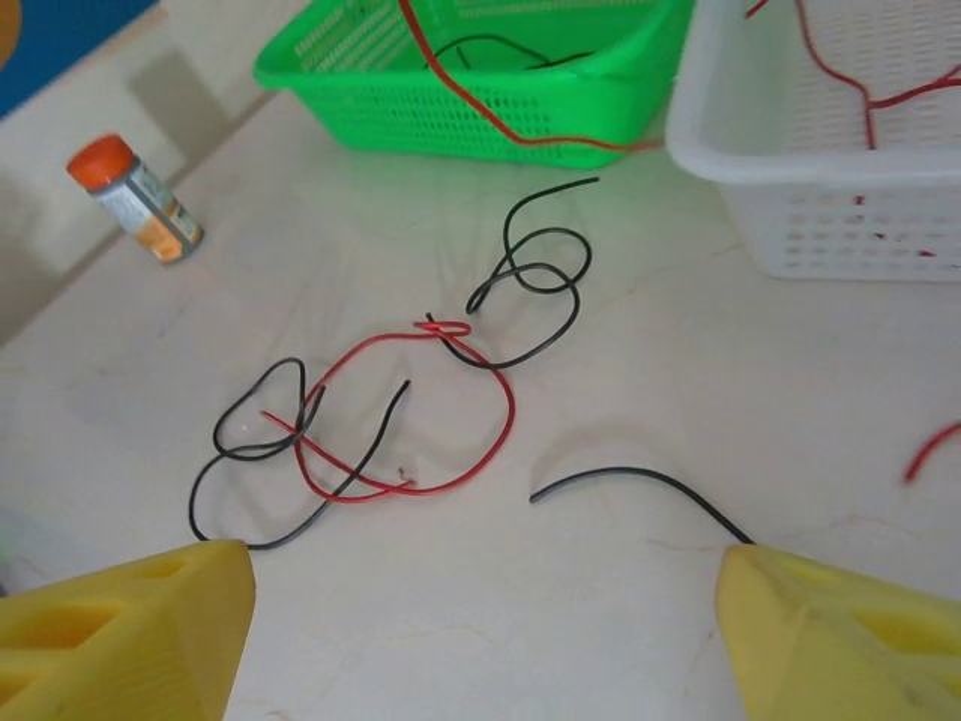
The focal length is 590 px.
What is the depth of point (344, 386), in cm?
37.9
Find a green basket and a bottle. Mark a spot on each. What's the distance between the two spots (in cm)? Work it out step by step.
Green basket: at (349, 59), depth ≈ 57.8 cm
Bottle: at (114, 176), depth ≈ 48.4 cm
Offset across the image ≈ 22.6 cm
Depth offset = 57.8 - 48.4 = 9.4 cm
Total distance = √(offset across the image² + depth offset²) = √(22.6² + 9.4²) = 24.5 cm
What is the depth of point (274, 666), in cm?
28.5
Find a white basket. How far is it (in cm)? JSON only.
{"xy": [826, 206], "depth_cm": 24.1}
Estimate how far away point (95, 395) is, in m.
0.47
